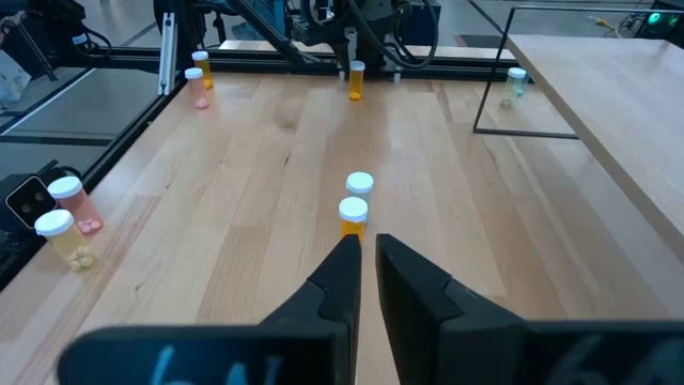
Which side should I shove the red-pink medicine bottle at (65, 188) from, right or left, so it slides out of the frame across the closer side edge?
right
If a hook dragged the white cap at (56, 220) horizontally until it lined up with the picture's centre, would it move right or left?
right
